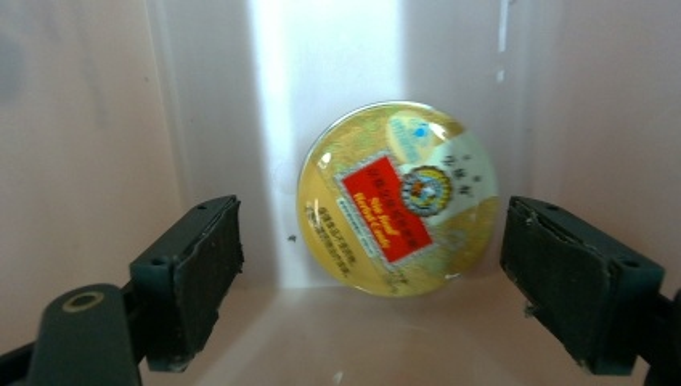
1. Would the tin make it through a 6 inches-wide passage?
yes
